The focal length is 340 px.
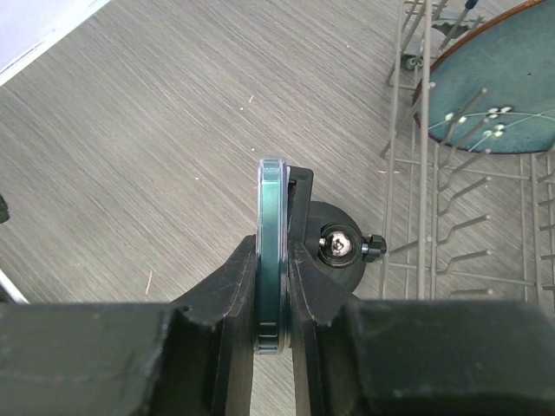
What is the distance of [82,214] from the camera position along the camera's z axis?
0.379 m

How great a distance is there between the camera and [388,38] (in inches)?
17.21

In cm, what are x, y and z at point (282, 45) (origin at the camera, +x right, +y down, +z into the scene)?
(0.4, -20.8, 43.4)

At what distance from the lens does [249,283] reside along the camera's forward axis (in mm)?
95

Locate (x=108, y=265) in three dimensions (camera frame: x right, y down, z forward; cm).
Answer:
(-18.4, 6.3, 36.5)

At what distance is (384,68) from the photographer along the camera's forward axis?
425 millimetres

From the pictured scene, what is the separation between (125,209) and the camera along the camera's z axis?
38.0 centimetres

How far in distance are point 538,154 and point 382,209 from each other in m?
0.191

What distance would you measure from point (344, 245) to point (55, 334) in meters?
0.204

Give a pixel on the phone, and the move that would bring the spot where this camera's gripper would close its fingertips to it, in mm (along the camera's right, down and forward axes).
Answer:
(271, 217), offset (0, -15, -31)

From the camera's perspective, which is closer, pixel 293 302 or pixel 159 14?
pixel 293 302

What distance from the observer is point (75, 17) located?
1.485 ft

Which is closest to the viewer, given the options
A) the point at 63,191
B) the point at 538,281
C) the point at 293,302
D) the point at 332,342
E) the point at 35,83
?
the point at 332,342

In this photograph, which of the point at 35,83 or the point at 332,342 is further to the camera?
the point at 35,83

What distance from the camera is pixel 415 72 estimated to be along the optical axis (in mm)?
415

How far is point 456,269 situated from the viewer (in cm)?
36.2

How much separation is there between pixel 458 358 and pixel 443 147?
41.2 cm

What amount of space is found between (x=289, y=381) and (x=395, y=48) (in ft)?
1.358
